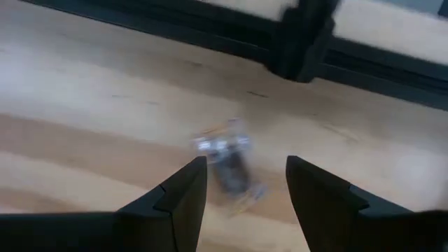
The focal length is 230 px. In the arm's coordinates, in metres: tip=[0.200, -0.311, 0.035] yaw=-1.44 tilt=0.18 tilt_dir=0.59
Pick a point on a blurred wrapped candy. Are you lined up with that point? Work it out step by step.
Blurred wrapped candy: at (227, 161)
Going straight down, the gripper lands at: (249, 142)
Gap right in the image ≈ -0.015 m
Gap up in the image ≈ -0.013 m
Image right, in the arm's axes = (cos(yaw), sin(yaw)) = (cos(-1.44), sin(-1.44)) = (0.130, -0.991)
Image up, in the arm's axes = (-sin(yaw), cos(yaw)) = (0.991, 0.130)
Move = gap right · image right + gap up · image up = -0.015 · (0.130, -0.991) + (-0.013) · (0.991, 0.130) = (-0.015, 0.013) m
Target = tip + move = (0.200, -0.311) + (-0.015, 0.013) = (0.185, -0.298) m
Distance to move = √((-0.015)² + 0.013²) = 0.01985 m
Lined up (within 0.02 m)? 0.01985 < 0.02, so yes
